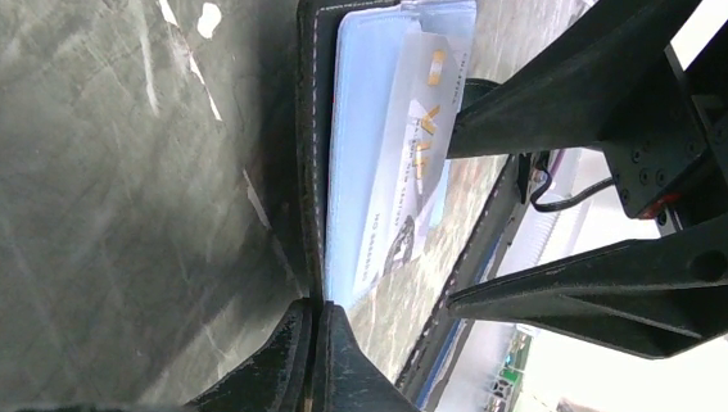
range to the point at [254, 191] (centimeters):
14.6
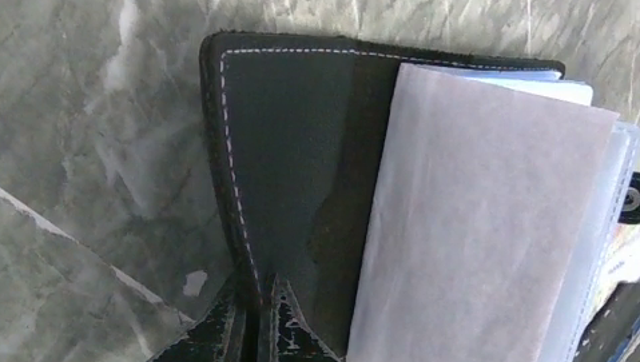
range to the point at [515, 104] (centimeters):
13.6
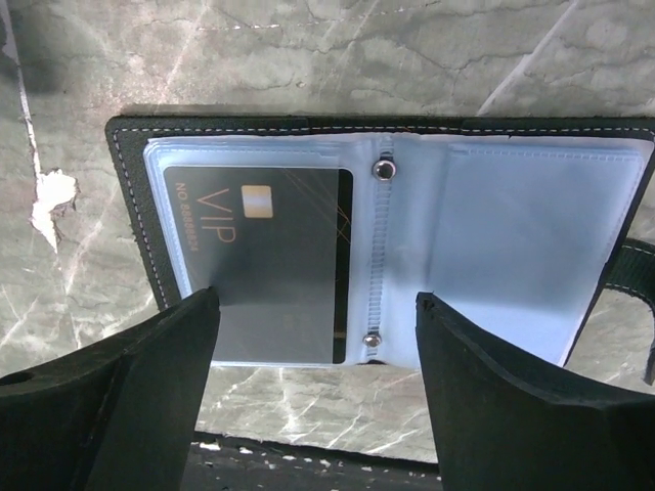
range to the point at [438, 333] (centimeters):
11.4
